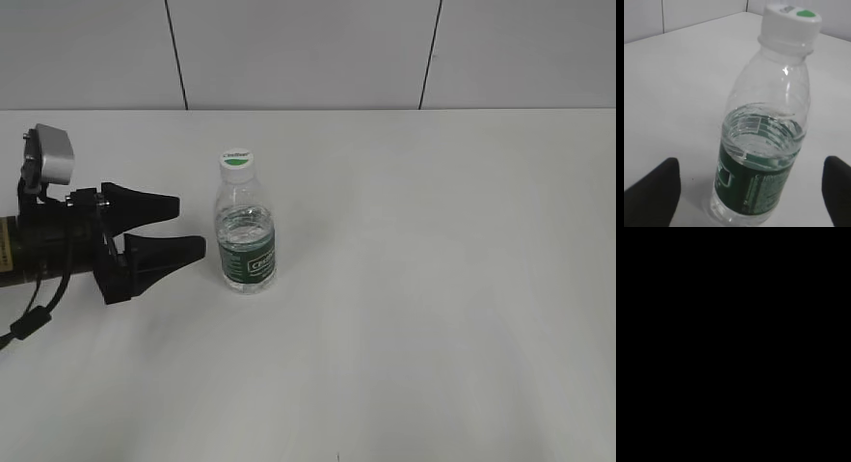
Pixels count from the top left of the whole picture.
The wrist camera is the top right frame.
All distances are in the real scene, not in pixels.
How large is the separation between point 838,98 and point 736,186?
31.7 centimetres

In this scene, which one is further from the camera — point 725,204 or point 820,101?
point 820,101

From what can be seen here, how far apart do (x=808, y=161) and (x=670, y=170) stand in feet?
0.717

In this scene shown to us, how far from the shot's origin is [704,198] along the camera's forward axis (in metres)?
0.226

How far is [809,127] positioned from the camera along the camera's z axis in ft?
1.106

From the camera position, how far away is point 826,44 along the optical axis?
2.139 ft

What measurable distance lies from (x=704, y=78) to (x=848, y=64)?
14.29 inches

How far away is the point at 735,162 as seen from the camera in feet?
0.543

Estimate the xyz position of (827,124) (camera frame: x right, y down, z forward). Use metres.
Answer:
(0.136, 0.017, 0.348)

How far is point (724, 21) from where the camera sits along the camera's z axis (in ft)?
2.243

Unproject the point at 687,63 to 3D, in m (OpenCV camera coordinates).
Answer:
(-0.093, -0.093, 0.440)

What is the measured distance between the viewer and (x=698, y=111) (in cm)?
33.2

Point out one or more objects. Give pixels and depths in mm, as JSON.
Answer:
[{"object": "bottle", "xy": [763, 142], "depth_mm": 158}, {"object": "cap", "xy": [791, 21], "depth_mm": 124}]

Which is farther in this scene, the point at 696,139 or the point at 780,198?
the point at 696,139

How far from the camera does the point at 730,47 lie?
0.534 m

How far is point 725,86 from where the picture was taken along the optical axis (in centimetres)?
39.6

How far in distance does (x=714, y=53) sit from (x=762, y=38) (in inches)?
14.68

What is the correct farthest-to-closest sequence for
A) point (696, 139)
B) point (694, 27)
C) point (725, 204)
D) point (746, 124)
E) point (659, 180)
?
1. point (694, 27)
2. point (696, 139)
3. point (725, 204)
4. point (746, 124)
5. point (659, 180)
